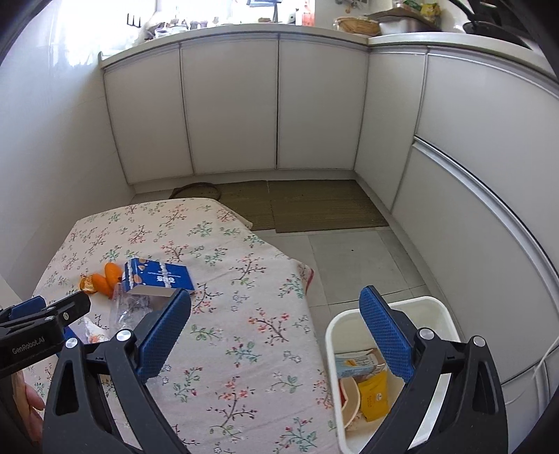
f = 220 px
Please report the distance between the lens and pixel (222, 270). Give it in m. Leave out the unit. 0.337
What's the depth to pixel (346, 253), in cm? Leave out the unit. 72.5
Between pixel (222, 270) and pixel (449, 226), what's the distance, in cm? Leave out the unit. 58.1
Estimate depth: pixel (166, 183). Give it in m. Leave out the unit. 1.006
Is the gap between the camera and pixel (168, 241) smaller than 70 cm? Yep
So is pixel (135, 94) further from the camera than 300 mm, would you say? Yep
